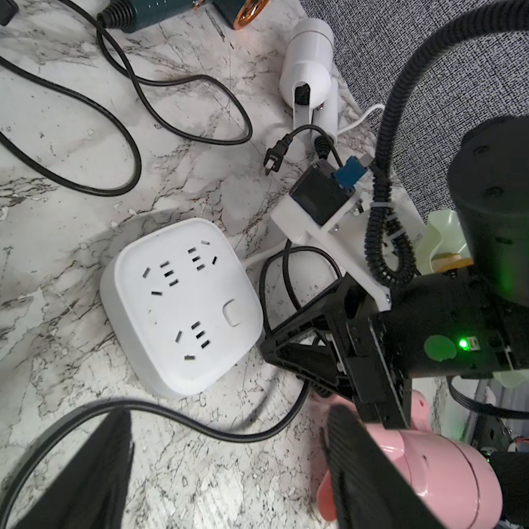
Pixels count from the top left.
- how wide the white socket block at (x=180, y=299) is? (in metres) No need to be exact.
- 0.10 m
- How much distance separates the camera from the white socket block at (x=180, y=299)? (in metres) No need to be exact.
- 0.22 m
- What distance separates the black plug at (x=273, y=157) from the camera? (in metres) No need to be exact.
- 0.37 m
